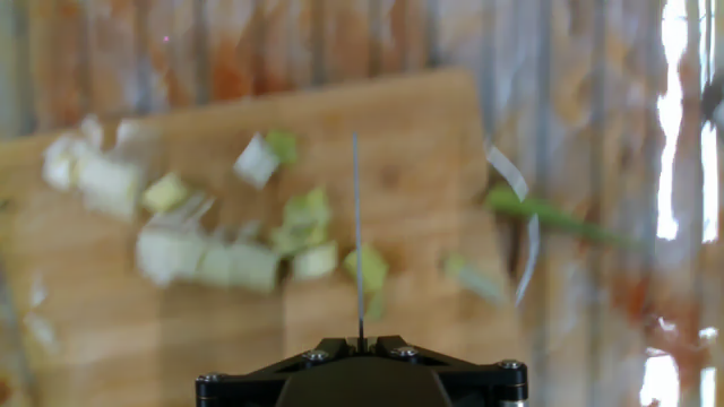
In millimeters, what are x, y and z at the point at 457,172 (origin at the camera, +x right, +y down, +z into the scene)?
(59, -25, 332)

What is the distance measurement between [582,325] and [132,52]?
0.345 m

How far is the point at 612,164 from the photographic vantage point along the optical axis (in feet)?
1.137

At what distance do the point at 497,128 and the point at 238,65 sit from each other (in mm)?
175

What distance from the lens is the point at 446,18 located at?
0.336 meters

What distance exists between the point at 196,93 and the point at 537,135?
225 millimetres

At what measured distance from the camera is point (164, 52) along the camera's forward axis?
0.327 m

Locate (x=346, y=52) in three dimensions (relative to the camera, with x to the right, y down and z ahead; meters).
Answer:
(-0.013, -0.103, 0.333)

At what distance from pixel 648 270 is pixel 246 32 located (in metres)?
0.312

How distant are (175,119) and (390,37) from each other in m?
0.148

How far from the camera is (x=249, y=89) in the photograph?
327 millimetres

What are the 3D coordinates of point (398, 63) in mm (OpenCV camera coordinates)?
(21, -96, 336)

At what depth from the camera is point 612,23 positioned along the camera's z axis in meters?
0.342

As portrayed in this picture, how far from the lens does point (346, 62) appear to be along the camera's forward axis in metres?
0.332

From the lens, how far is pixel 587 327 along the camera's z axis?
0.348 m

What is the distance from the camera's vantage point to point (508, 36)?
34.1cm

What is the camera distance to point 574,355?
34.7cm

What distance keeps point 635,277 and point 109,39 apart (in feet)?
1.246
